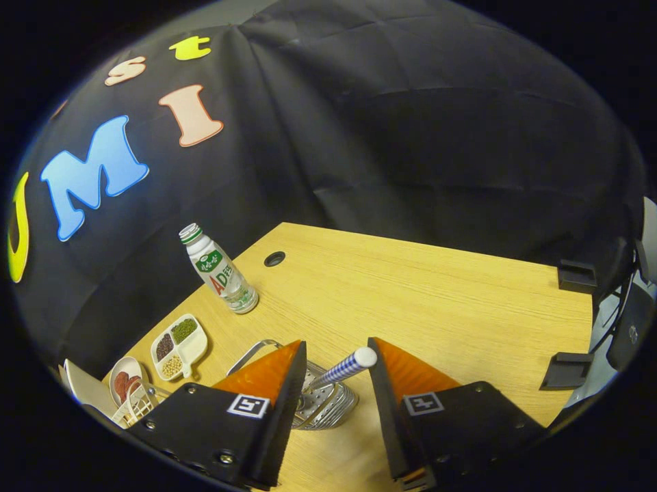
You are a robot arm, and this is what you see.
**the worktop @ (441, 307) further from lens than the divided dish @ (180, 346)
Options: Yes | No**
No

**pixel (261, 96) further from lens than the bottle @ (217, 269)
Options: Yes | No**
Yes

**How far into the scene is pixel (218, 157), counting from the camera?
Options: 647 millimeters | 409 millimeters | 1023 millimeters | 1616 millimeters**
647 millimeters

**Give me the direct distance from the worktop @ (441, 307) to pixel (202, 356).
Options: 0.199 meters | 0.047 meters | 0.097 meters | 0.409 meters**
0.409 meters

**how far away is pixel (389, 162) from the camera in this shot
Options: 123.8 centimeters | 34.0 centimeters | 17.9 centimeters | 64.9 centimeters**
64.9 centimeters

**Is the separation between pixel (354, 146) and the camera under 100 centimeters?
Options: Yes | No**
Yes

